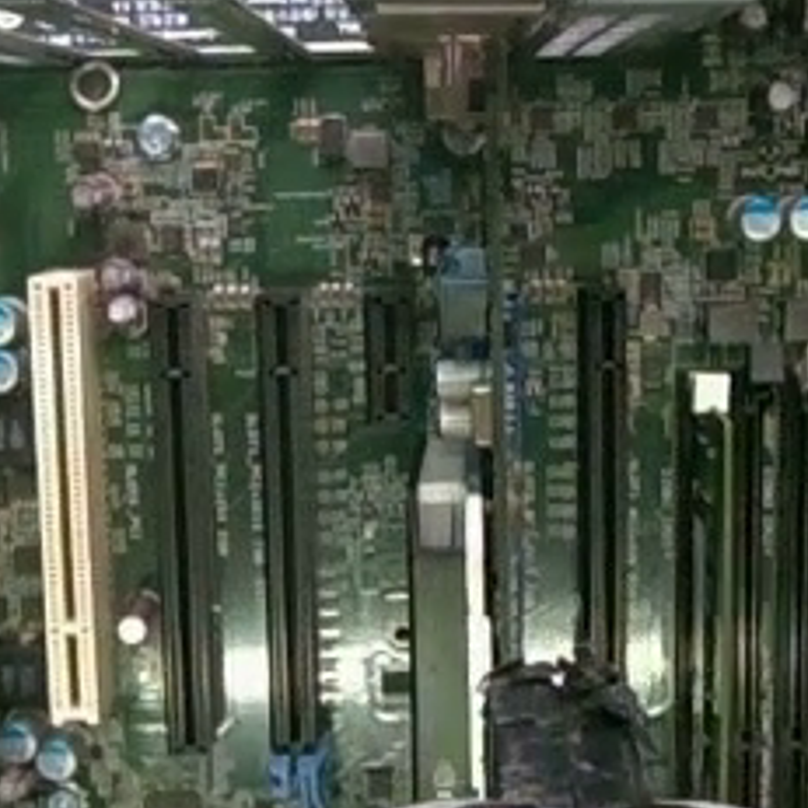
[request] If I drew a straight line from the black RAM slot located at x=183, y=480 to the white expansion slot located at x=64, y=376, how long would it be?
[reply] ~0.031 metres
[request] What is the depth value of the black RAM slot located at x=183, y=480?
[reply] ~0.267 metres
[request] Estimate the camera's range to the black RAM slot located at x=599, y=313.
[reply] ~0.264 metres
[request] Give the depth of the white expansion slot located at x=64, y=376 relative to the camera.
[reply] ~0.256 metres
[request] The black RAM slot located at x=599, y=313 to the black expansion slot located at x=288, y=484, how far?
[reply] ~0.069 metres
